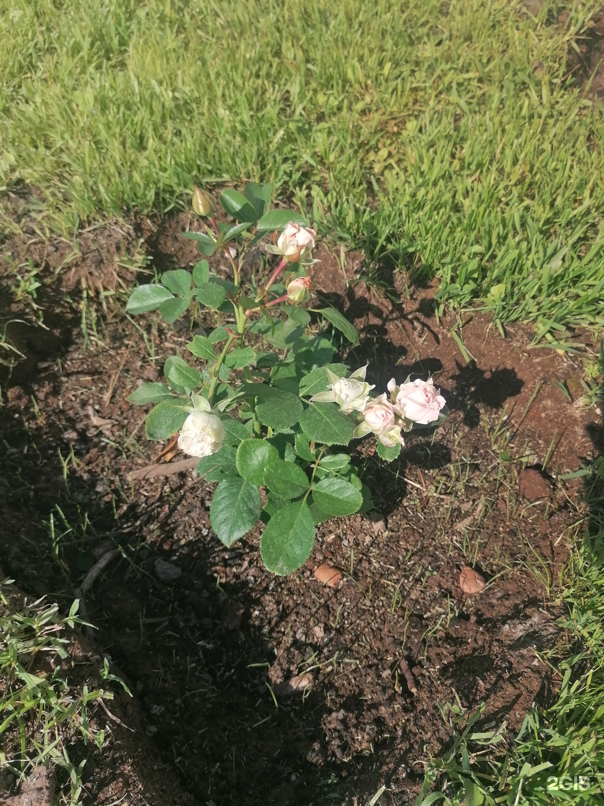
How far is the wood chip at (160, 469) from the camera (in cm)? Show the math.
Edge pixels: (129, 475), (197, 463)
Actual size ≈ 7.7 cm
Size in pixels = √((197 − 129)² + (475 − 463)²) = 69 px
Focal length ≈ 680 px
Depth = focal length × actual size / size in pixels = 680 × 7.7 / 69 = 75.9 cm
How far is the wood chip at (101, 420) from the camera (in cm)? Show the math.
Edge pixels: (87, 406), (116, 424)
Actual size ≈ 3.9 cm
Size in pixels = √((116 − 87)² + (424 − 406)²) = 34 px
Depth = focal length × actual size / size in pixels = 680 × 3.9 / 34 = 78.0 cm
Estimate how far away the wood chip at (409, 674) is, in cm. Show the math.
Edge pixels: (401, 658), (415, 694)
Actual size ≈ 3.6 cm
Size in pixels = √((415 − 401)² + (694 − 658)²) = 39 px
Depth = focal length × actual size / size in pixels = 680 × 3.6 / 39 = 62.8 cm
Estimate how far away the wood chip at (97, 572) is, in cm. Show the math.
Edge pixels: (117, 548), (80, 590)
Actual size ≈ 5.6 cm
Size in pixels = √((117 − 80)² + (590 − 548)²) = 56 px
Depth = focal length × actual size / size in pixels = 680 × 5.6 / 56 = 68.0 cm
